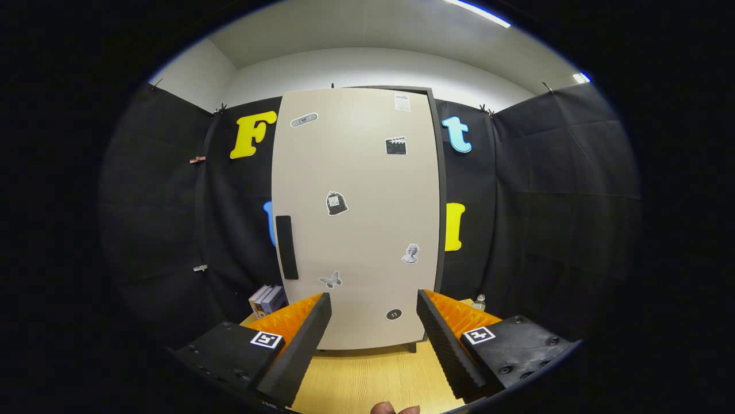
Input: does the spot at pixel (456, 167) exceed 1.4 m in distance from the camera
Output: no
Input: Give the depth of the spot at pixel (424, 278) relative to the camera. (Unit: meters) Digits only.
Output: 0.392
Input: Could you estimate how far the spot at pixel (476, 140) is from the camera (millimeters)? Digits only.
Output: 1020
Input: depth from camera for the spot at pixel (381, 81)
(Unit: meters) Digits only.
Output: 0.945
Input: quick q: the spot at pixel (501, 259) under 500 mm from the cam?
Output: no
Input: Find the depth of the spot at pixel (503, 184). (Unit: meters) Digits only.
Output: 1.015
